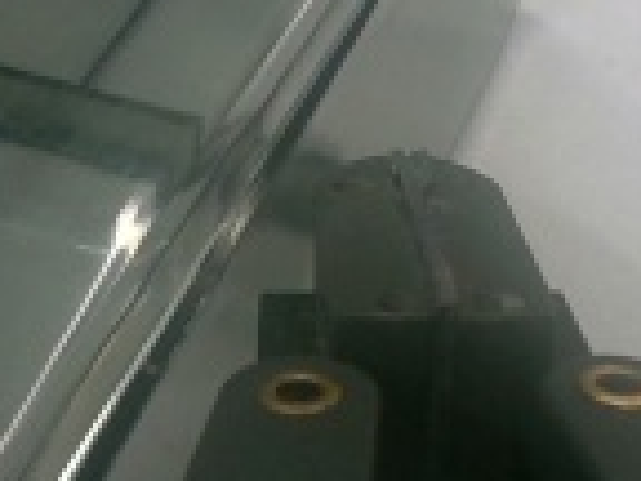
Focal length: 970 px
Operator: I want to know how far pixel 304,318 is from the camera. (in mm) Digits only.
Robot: 86
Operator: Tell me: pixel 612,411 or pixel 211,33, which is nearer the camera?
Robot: pixel 612,411
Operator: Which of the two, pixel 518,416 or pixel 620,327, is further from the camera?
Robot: pixel 620,327
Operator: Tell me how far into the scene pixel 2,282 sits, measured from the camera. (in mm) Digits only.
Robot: 137
